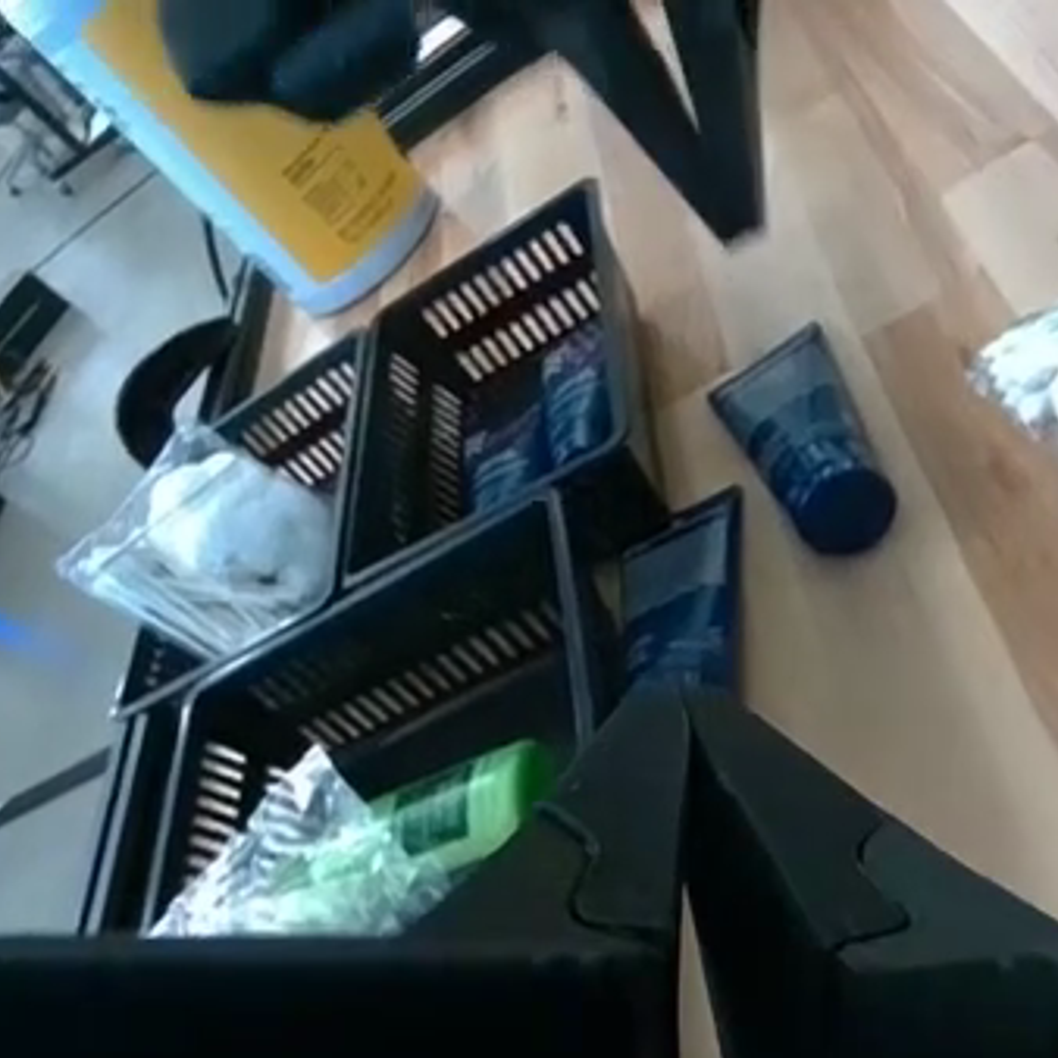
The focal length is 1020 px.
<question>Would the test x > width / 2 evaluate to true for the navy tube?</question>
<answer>Yes.</answer>
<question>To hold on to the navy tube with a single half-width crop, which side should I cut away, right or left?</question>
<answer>Left.</answer>
